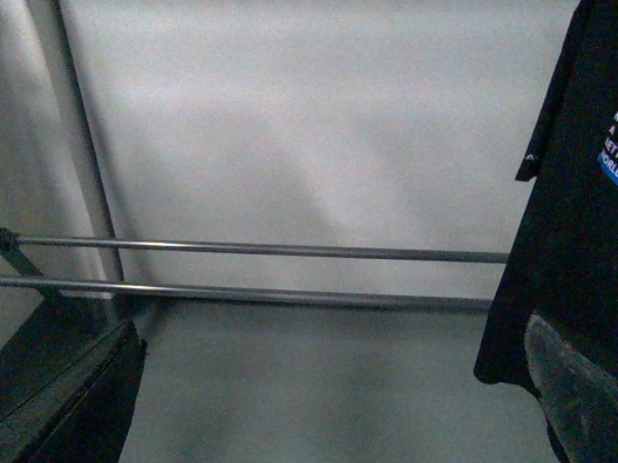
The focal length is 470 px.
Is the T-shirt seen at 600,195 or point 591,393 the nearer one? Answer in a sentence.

Between the T-shirt seen at 600,195 and point 591,393, the one closer to the camera is point 591,393.

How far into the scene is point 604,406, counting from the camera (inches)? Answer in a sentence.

From the viewpoint of this photo, point 604,406 is 3.2 inches away.

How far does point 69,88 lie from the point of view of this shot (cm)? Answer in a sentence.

The depth of point 69,88 is 111.6 centimetres.

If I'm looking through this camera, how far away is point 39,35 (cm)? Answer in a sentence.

The camera is separated from point 39,35 by 99.2 centimetres.

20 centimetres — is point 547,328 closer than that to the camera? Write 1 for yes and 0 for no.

1

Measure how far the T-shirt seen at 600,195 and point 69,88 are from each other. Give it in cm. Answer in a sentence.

The distance separating the T-shirt seen at 600,195 and point 69,88 is roughly 113.5 centimetres.

